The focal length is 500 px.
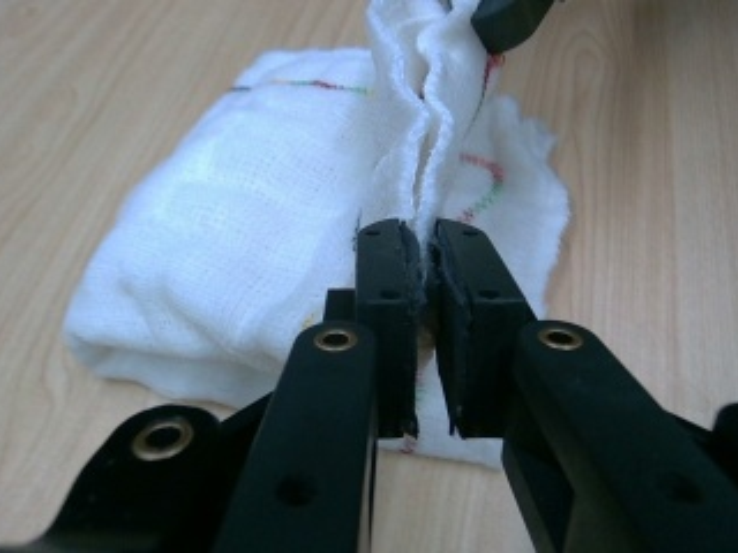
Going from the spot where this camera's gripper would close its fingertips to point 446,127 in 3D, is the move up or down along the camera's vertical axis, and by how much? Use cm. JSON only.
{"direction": "up", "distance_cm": 2.6}

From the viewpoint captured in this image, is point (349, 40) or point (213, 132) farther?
point (349, 40)

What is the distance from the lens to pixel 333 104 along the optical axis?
0.172 m

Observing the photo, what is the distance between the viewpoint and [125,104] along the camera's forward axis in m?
0.239

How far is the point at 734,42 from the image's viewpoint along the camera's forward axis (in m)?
0.222

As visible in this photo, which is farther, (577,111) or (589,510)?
(577,111)

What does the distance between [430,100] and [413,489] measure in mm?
105

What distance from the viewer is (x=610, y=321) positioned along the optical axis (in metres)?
0.161

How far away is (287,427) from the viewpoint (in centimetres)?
5.8

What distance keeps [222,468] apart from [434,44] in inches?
3.92

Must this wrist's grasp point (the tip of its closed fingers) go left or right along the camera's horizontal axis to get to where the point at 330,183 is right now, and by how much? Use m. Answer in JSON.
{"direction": "left", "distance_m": 0.020}

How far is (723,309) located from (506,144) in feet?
0.305

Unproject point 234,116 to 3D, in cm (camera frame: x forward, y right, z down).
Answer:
(17.3, -4.6, -5.5)

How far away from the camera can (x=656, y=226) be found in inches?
6.98

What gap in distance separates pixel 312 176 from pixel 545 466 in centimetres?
11.4

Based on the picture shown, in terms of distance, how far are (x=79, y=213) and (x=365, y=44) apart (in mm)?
151

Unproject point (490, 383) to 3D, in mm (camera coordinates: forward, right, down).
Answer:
(79, 19, 17)

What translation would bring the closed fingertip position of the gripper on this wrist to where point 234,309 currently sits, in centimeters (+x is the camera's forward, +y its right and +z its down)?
(2.7, -4.4, 1.3)

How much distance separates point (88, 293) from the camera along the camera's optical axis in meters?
0.155

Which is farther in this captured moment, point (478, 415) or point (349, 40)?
point (349, 40)

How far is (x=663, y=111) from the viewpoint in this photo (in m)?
0.205

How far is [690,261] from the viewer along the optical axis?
169 millimetres

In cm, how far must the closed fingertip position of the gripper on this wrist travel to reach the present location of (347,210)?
4.8

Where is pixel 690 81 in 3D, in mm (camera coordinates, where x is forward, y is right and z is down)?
(212, 140, -85)

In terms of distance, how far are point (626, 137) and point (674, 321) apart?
83 mm

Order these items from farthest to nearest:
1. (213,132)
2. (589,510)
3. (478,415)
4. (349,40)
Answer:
(349,40) → (213,132) → (478,415) → (589,510)

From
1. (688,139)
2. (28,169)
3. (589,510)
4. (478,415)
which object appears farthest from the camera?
(28,169)
